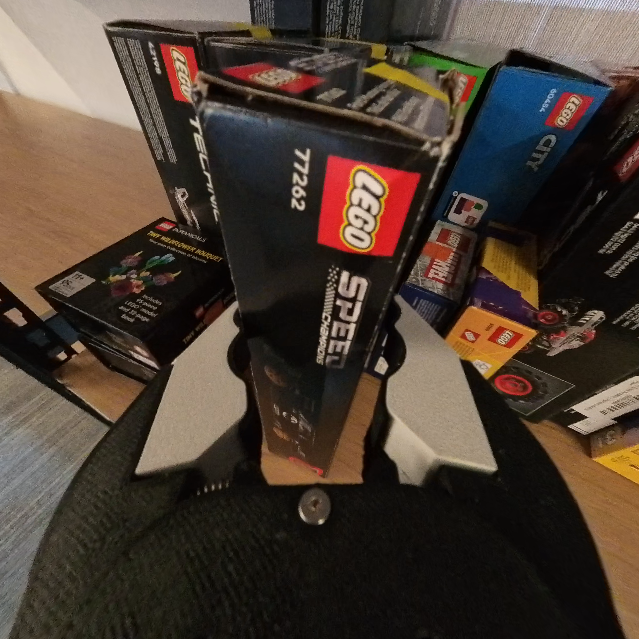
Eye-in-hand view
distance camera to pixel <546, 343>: 22.7 cm.
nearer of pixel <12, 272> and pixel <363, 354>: Pixel <363, 354>.
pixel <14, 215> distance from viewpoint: 47.7 cm.
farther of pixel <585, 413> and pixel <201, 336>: Pixel <585, 413>.
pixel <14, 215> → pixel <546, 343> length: 80.3 cm.
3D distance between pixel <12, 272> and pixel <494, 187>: 62.0 cm.
